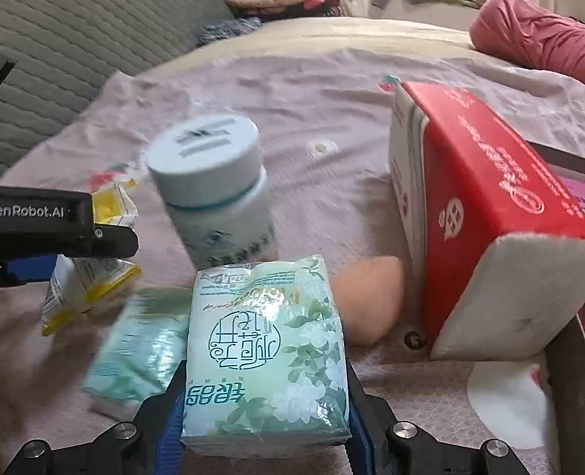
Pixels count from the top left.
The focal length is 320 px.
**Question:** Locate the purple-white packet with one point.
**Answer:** I can't answer that: there isn't a purple-white packet in the photo.

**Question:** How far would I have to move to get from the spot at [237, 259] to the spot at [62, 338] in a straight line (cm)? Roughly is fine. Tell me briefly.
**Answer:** 14 centimeters

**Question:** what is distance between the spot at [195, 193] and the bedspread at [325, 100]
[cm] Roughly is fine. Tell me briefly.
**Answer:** Around 34 centimeters.

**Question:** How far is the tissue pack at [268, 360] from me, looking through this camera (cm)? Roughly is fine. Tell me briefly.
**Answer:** About 9 centimeters.

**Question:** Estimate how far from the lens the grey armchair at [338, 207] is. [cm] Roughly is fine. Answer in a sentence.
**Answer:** There isn't a grey armchair in this view.

